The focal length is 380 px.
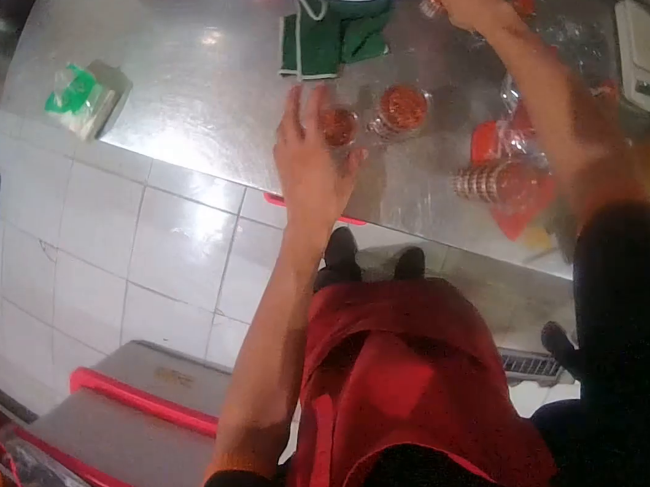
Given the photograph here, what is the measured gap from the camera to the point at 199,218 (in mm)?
1432

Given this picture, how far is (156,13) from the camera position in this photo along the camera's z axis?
0.513m

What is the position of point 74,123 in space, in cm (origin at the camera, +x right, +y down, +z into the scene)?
(-40.3, -17.6, 48.1)

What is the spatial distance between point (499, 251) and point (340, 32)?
411 mm

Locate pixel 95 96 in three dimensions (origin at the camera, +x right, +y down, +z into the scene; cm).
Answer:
(-35.0, -20.7, 45.8)

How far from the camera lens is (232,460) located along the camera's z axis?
0.302m

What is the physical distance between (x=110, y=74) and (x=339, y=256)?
3.373 ft

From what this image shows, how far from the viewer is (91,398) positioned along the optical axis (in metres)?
0.929

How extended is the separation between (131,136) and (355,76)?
35.4cm

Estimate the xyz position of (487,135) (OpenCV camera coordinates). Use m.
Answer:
(0.240, -0.158, 0.506)

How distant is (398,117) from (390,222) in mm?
192

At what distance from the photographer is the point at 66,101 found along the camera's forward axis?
0.446 m

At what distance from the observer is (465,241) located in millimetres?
555

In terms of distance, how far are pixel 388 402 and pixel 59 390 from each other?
1857 mm

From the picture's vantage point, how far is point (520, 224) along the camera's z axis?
53.7cm

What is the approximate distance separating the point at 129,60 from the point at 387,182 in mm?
467

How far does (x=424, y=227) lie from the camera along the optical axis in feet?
1.812

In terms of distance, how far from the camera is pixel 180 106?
0.521 metres
